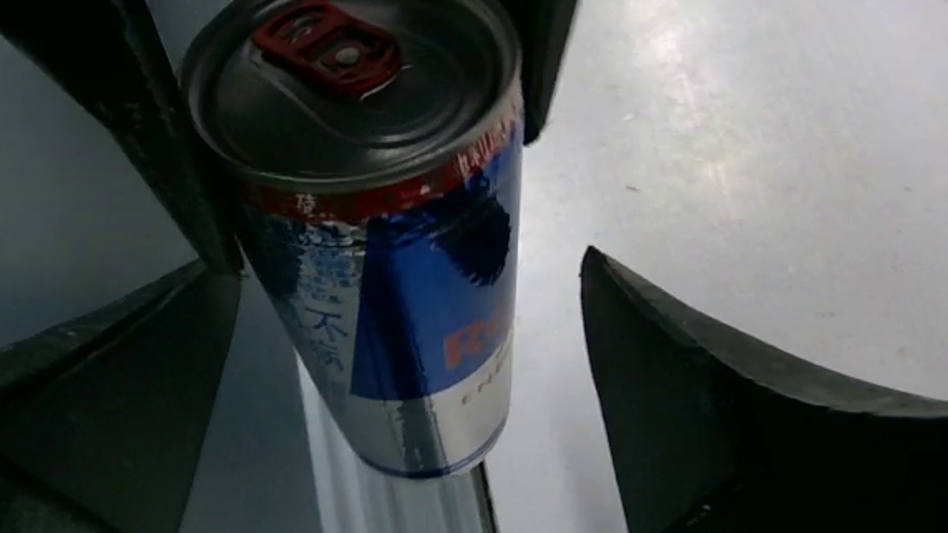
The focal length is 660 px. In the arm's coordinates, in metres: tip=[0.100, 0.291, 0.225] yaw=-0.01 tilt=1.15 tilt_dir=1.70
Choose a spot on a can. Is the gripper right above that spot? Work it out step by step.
Can: at (352, 90)
Going straight down, the gripper lands at: (406, 264)
Error right in the picture ≈ 0.015 m (measured in the arm's xy plane; from this camera angle, the point appears left of the landing spot)
Error up in the picture ≈ 0.016 m
Picture right, in the arm's axes = (cos(yaw), sin(yaw)) = (cos(-0.01), sin(-0.01)) = (1.000, -0.010)
Picture up, in the arm's axes = (-sin(yaw), cos(yaw)) = (0.010, 1.000)
Move = error right × picture right + error up × picture up = 0.015 × (1.000, -0.010) + 0.016 × (0.010, 1.000) = (0.015, 0.016) m
Target = tip + move = (0.100, 0.291) + (0.015, 0.016) = (0.115, 0.307) m
Distance to move = √(0.015² + 0.016²) = 0.022 m
Lined up (within 0.02 m)? 0.022 ≥ 0.02, so no
